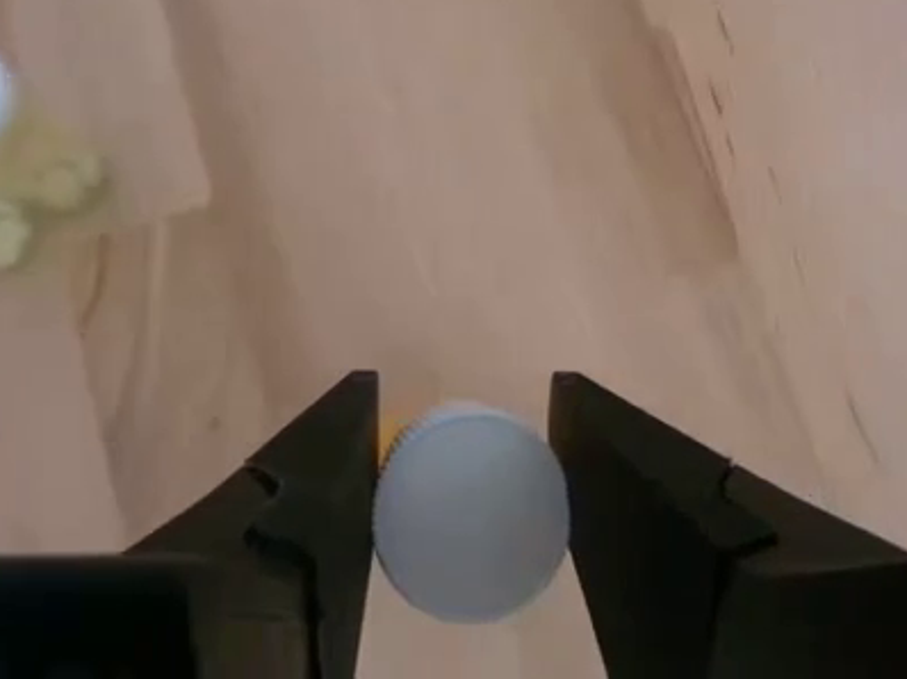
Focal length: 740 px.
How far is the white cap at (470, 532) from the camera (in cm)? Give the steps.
Actual span ≈ 2.7 cm
Endpoints: (470, 402), (470, 623)
Apparent span = 623 - 402 = 221 px
Distance from the camera = focal length * actual span / apparent span = 740 * 2.7 / 221 = 9.0 cm
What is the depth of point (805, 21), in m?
0.223
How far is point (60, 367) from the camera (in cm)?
20.8
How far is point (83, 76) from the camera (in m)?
0.225
